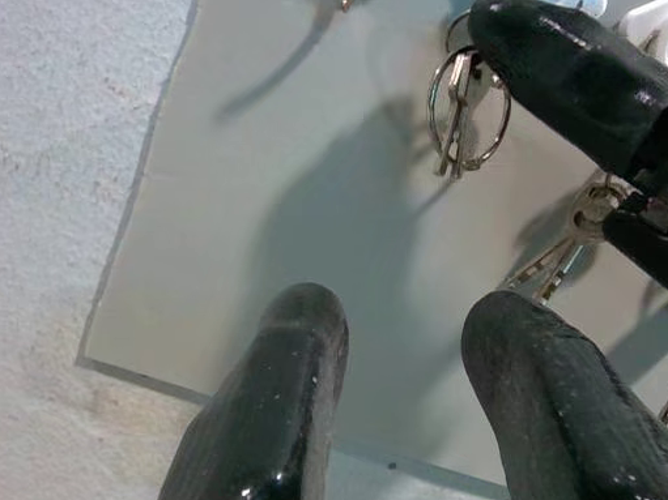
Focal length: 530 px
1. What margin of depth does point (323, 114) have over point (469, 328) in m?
0.095
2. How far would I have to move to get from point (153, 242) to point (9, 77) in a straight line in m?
0.072
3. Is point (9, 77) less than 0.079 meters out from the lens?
No.
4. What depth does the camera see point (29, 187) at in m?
0.200
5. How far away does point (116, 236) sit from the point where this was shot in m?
0.205
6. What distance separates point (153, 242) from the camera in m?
0.206
